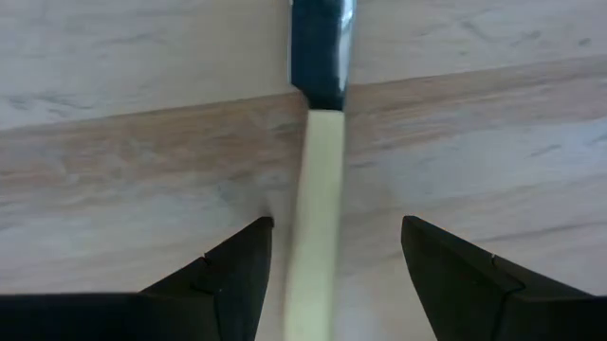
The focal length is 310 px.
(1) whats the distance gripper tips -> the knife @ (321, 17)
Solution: 67 mm
